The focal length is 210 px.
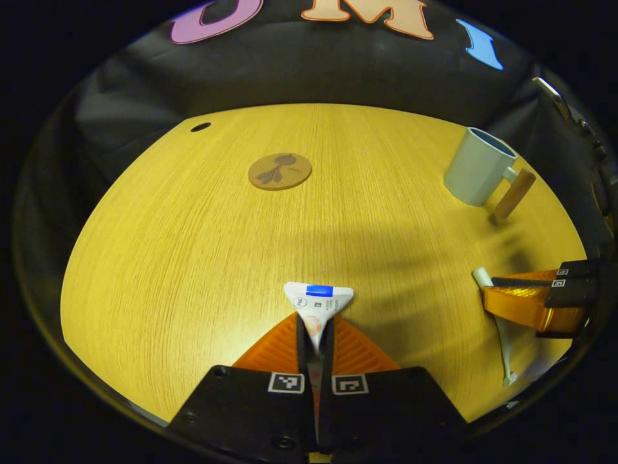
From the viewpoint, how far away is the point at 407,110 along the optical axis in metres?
0.427

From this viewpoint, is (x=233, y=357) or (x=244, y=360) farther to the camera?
(x=233, y=357)

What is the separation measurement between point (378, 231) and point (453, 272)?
0.280 ft

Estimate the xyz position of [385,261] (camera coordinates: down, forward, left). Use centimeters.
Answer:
(2.8, 16.2, -6.4)

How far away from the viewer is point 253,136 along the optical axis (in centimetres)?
31.1

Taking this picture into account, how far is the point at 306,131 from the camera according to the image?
315 millimetres

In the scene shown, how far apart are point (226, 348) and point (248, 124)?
426 millimetres

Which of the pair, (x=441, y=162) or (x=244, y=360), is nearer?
(x=244, y=360)

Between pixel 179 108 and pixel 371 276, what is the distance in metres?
0.681

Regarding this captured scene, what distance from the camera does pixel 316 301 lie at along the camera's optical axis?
5.18 inches

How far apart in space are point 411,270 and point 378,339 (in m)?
0.071

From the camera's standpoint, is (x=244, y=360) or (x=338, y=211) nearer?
(x=244, y=360)

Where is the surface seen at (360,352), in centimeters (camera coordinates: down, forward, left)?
(7.2, 8.8, -2.6)

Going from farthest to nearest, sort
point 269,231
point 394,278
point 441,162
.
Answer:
point 441,162 > point 269,231 > point 394,278

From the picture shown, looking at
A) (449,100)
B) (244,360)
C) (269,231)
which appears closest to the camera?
(244,360)

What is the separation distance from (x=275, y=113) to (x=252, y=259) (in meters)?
0.397

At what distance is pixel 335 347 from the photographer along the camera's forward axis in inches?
3.74

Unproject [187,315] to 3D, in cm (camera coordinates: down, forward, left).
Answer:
(7.6, 13.4, 10.0)

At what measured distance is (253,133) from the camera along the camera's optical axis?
1.051ft

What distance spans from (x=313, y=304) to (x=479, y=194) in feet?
0.775

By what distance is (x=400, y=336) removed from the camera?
12.2 cm

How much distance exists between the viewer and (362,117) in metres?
0.364

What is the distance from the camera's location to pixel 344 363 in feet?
0.264
